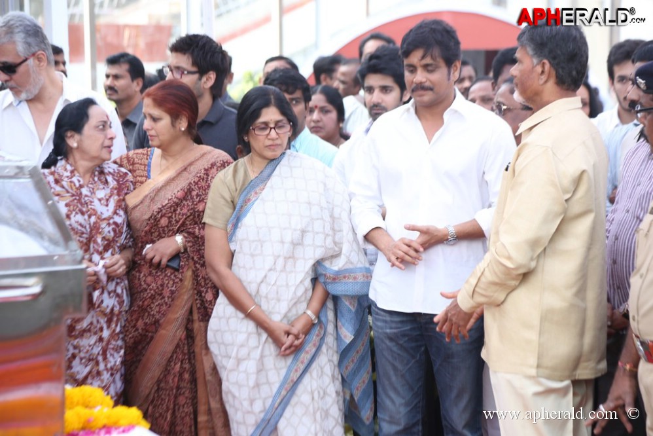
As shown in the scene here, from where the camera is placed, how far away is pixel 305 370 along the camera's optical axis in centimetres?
369

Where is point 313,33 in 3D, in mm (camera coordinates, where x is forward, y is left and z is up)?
(12586, 202, 2920)

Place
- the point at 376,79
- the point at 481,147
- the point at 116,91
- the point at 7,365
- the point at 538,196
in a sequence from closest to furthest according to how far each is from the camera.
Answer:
the point at 7,365 → the point at 538,196 → the point at 481,147 → the point at 376,79 → the point at 116,91

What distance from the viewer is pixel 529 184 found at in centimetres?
274

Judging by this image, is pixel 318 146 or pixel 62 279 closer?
pixel 62 279

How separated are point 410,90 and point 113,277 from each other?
5.47ft

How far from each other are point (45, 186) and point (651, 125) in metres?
2.07

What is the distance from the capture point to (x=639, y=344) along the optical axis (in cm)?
265

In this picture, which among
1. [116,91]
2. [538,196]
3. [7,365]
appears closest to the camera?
[7,365]

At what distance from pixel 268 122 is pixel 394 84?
4.19 feet

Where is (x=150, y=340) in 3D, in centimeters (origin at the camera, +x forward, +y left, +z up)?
(394, 88, -61)

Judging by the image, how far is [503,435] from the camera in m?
2.94

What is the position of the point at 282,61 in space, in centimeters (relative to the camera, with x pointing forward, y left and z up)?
(663, 37, 130)

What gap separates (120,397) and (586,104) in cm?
352

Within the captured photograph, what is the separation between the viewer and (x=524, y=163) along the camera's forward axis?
2791mm

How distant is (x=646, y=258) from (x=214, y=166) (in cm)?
217

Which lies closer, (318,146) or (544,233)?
(544,233)

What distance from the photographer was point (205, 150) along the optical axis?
407cm

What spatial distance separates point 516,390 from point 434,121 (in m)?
1.31

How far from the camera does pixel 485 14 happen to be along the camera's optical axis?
9180mm

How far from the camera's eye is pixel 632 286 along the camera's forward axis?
271 cm

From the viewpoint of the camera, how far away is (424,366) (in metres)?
3.62

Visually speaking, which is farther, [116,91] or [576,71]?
[116,91]
